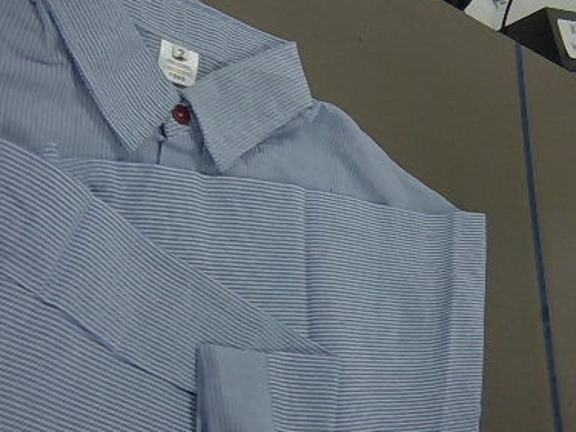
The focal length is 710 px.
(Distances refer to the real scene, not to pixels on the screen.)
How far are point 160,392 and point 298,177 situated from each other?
17.0cm

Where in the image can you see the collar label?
(175, 66)

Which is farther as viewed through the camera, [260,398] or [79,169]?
[260,398]

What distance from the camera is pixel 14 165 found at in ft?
1.161

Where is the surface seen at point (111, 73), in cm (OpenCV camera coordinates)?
(-10.0, -8.1, 40.1)

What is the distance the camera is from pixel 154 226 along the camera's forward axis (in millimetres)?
396

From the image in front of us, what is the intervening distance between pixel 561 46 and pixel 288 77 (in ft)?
1.648

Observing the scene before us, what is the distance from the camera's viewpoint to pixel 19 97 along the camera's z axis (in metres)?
0.366

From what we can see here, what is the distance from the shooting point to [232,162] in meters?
0.437

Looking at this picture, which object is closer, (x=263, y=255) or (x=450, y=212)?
(x=263, y=255)

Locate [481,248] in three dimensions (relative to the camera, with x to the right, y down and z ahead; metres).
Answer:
(0.152, 0.025, 0.561)

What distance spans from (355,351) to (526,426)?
0.192 m

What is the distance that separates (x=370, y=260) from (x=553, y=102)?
1.116 feet

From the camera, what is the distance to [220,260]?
1.381 feet

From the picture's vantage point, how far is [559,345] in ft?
2.049

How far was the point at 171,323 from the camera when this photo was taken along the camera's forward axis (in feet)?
1.281

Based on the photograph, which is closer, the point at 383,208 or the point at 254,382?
the point at 254,382

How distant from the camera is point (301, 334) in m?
0.446
